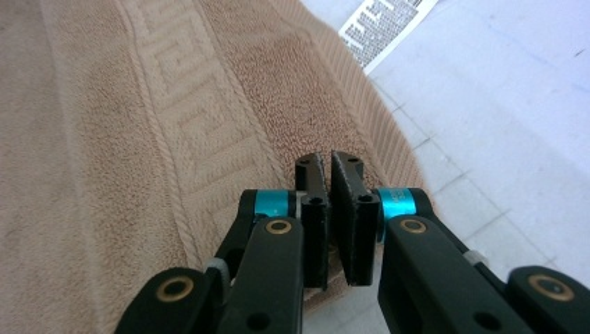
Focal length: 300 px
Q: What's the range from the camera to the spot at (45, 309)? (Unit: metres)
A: 0.135 metres.
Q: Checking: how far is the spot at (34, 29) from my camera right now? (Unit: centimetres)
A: 23.0 centimetres.
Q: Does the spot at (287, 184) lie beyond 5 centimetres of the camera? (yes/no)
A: Yes.
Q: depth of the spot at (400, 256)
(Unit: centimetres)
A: 6.5 centimetres.
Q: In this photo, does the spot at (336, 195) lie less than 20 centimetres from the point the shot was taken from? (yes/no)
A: Yes.
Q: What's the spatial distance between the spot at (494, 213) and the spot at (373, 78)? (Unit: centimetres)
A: 7.7 centimetres.
